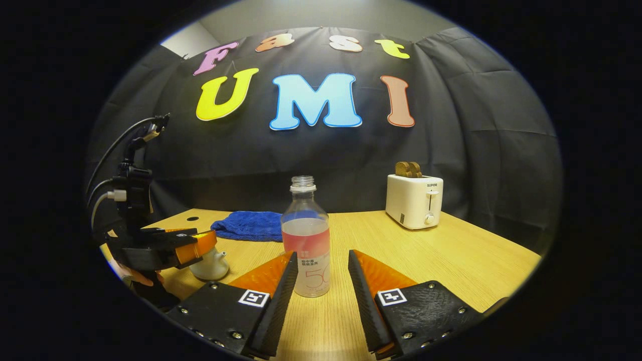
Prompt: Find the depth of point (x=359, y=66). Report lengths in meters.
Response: Somewhere near 0.500 m.

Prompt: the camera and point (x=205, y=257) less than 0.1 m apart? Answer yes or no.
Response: no

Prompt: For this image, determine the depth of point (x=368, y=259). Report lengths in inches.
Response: About 4.7 in.

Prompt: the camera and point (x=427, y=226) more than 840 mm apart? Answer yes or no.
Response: no

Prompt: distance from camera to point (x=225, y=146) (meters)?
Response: Point (x=225, y=146) sits about 0.549 m away.

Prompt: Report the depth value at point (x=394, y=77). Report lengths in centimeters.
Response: The depth is 50.4 cm.

